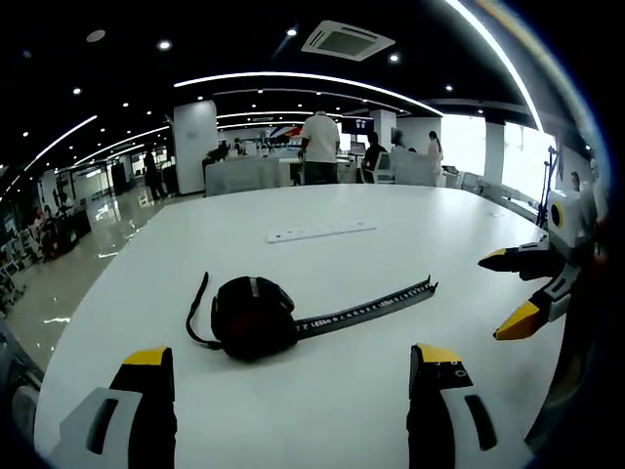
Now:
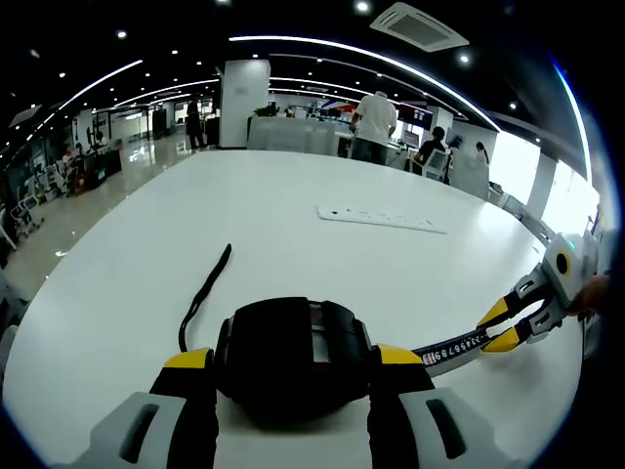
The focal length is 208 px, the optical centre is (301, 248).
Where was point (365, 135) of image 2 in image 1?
[312, 157]
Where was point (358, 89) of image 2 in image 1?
[302, 111]
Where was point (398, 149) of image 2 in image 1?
[347, 161]
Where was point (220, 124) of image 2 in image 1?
[177, 171]
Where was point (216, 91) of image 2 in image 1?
[168, 138]
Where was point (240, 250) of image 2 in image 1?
[214, 274]
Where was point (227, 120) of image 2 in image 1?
[182, 166]
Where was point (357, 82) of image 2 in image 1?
[300, 104]
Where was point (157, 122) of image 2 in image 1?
[117, 177]
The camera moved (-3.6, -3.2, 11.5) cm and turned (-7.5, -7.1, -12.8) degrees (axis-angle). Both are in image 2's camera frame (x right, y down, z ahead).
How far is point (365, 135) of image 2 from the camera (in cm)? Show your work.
Match in image 1: (312, 157)
Lens distortion: too large to triangulate
Depth by eye: about 241.5 cm
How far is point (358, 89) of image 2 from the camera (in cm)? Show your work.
Match in image 1: (302, 111)
Lens distortion: too large to triangulate
Depth by eye: about 506.1 cm
